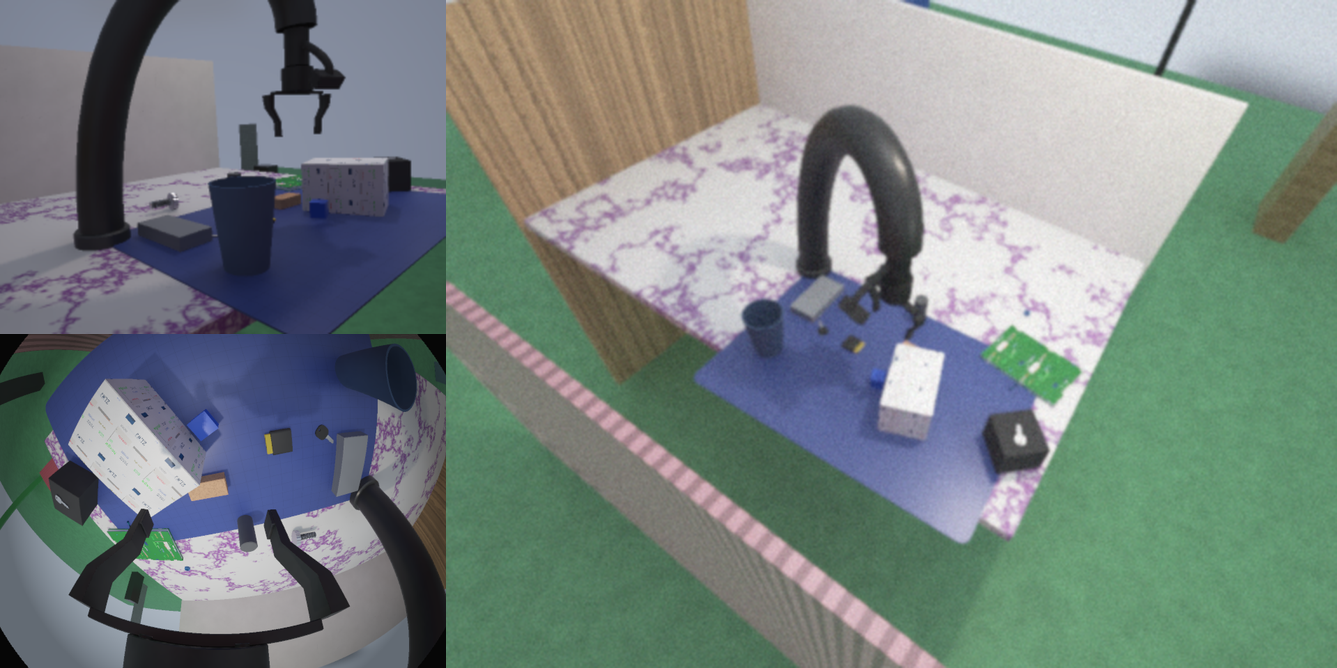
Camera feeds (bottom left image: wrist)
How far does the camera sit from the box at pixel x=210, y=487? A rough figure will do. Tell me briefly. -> The distance between the lens and the box at pixel x=210, y=487 is 0.24 m.
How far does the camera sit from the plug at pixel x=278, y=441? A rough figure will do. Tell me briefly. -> The distance between the lens and the plug at pixel x=278, y=441 is 0.21 m.
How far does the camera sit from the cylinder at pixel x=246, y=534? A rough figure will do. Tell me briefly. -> The distance between the lens and the cylinder at pixel x=246, y=534 is 0.27 m.
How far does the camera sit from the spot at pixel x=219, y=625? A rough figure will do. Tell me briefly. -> The distance between the lens and the spot at pixel x=219, y=625 is 0.58 m.
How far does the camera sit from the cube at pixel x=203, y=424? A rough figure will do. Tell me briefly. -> The distance between the lens and the cube at pixel x=203, y=424 is 0.18 m.
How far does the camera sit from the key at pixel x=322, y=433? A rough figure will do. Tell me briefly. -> The distance between the lens and the key at pixel x=322, y=433 is 0.20 m.
